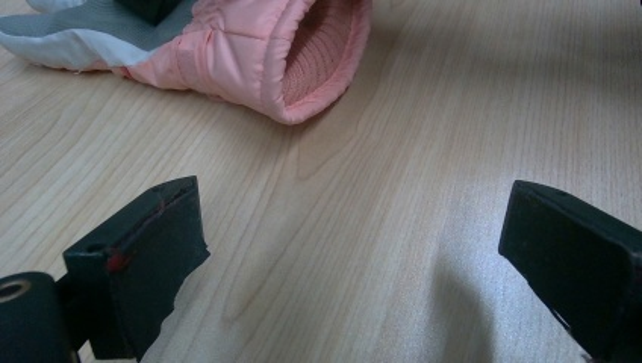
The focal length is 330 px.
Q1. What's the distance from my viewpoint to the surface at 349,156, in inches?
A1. 5.5 in

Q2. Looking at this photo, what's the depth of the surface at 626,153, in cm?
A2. 13.2 cm

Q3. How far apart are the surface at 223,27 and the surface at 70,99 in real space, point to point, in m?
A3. 0.106 m

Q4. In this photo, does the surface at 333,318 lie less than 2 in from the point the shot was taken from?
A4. nope

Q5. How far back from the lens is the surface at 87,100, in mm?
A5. 169 mm

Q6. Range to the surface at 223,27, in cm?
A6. 12.4 cm

